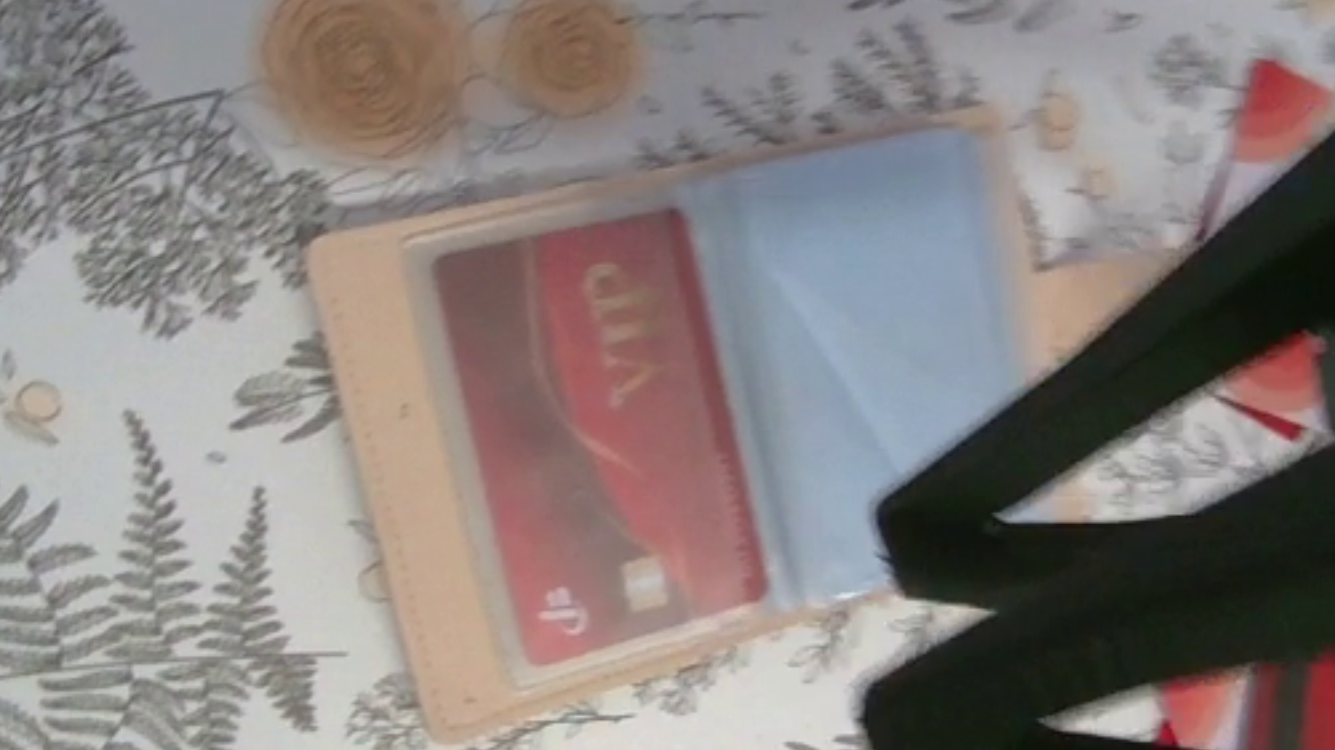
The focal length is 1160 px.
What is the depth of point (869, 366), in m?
0.259
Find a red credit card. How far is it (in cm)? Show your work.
Location: (575, 302)
Edge pixels: (556, 232), (647, 633)
Apparent size = sqrt((647 - 556)^2 + (633 - 232)^2) = 411 px
Actual size ≈ 8.5 cm
Depth = focal length * actual size / apparent size = 1160 * 8.5 / 411 = 24.0 cm
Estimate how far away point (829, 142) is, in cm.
25.5
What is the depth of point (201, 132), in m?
0.222
